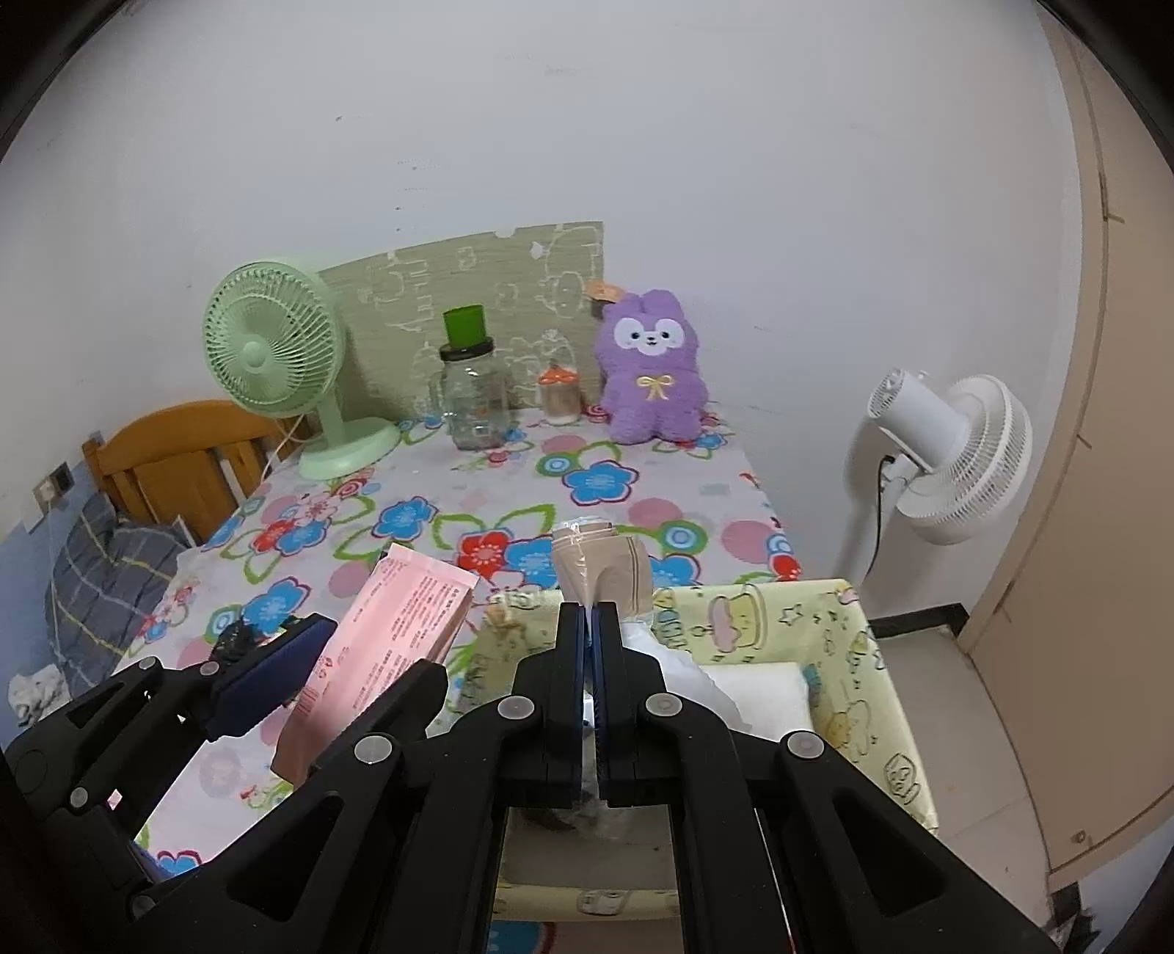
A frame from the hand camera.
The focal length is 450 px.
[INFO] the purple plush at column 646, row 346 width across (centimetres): 12.3
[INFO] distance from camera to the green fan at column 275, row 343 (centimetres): 42.2
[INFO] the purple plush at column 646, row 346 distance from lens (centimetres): 54.9
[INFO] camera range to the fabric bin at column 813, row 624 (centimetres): 22.4
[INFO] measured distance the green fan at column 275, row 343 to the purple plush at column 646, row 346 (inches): 18.3
